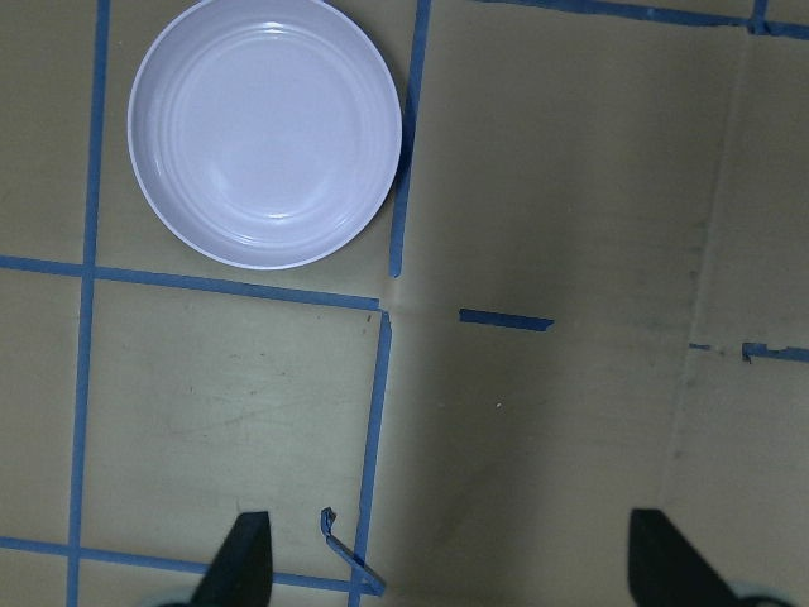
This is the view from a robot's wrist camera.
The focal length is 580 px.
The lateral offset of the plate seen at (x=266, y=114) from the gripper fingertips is 12.0 cm to the left.
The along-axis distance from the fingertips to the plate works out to 30.2 cm.
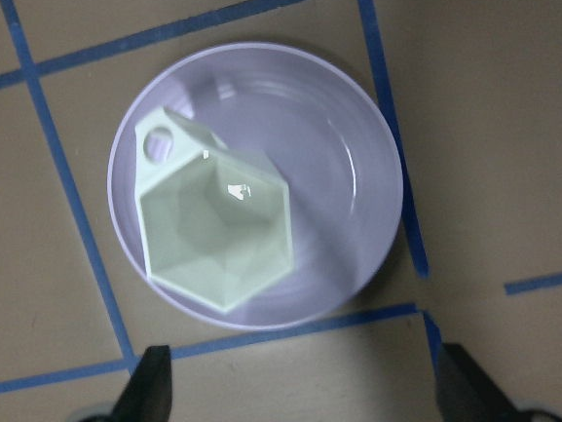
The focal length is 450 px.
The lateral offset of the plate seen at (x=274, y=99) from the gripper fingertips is 1.1 cm to the left.
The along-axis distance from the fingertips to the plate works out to 16.0 cm.
